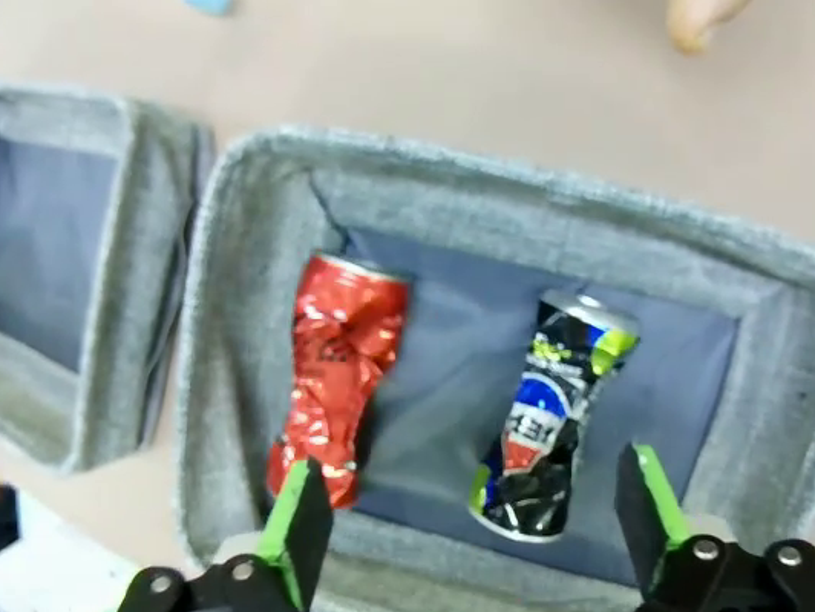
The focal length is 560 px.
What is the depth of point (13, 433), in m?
0.28
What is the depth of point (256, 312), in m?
0.28
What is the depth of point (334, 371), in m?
0.26
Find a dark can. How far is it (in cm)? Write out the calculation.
Position in the image: (582, 342)
Edge pixels: (509, 537), (596, 302)
Apparent size = sqrt((596 - 509)^2 + (537 - 302)^2) = 251 px
Actual size ≈ 11.3 cm
Depth = focal length * actual size / apparent size = 560 * 11.3 / 251 = 25.2 cm
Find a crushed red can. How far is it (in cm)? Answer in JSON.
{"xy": [350, 306], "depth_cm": 24.8}
